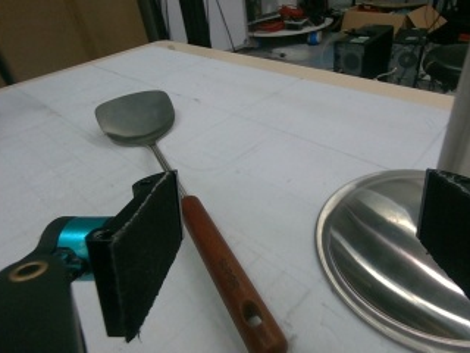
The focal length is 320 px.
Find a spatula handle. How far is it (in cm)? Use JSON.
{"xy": [253, 319], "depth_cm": 16.0}
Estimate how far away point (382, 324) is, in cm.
16.1
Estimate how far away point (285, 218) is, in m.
0.23
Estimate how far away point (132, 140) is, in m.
0.33
